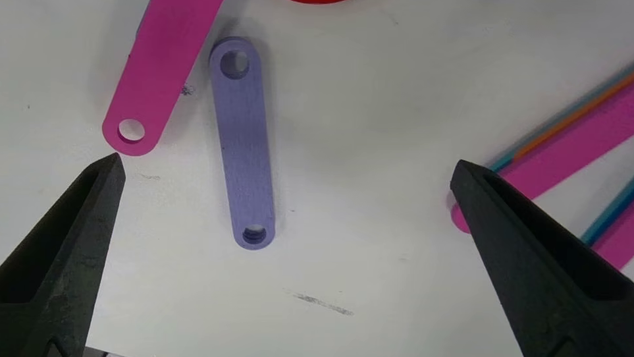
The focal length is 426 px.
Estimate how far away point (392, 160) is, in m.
0.176
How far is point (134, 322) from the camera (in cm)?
21.0
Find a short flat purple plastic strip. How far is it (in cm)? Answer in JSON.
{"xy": [243, 145], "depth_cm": 16.1}
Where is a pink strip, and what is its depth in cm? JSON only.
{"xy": [170, 52], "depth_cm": 13.7}
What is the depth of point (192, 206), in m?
0.180
